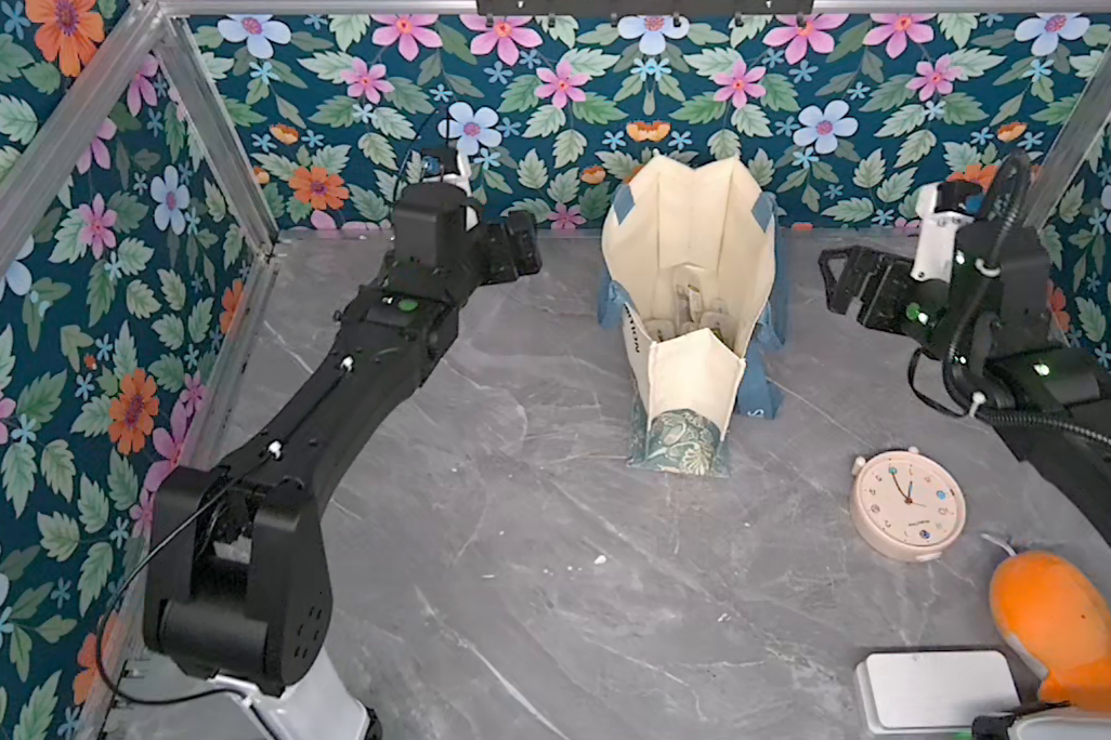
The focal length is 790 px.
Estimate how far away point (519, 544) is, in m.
0.93
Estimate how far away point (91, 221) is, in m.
0.88
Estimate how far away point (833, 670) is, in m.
0.83
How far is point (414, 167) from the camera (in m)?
1.17
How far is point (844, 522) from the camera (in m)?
0.94
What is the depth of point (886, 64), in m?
1.04
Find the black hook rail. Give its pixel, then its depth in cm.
(589, 3), 93.9 cm
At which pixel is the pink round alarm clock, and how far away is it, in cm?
(909, 503), 92.5 cm
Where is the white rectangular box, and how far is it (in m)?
(902, 691), 0.785 m
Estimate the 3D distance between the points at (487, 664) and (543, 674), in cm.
6.0
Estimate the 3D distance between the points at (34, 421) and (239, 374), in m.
0.31
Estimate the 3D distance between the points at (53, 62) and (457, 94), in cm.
45.2
